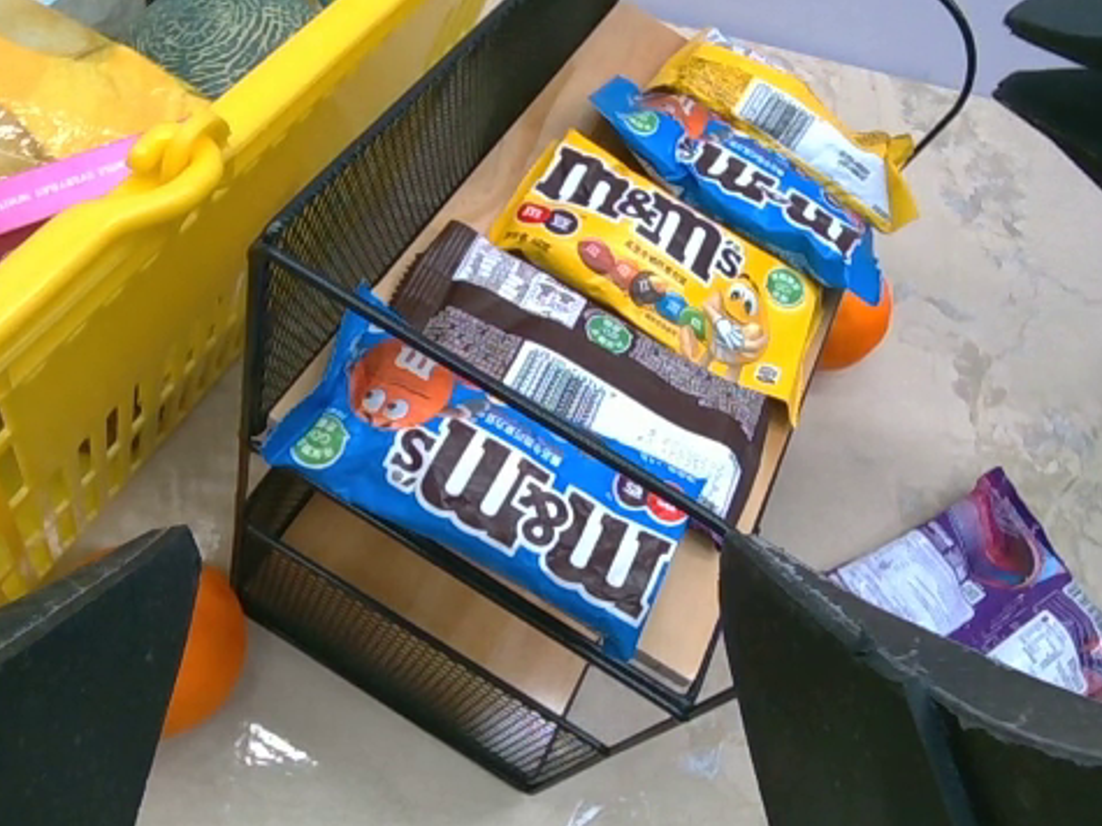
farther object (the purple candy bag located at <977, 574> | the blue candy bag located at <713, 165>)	the purple candy bag
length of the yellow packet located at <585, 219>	4.7 inches
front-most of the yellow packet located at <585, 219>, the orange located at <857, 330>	the yellow packet
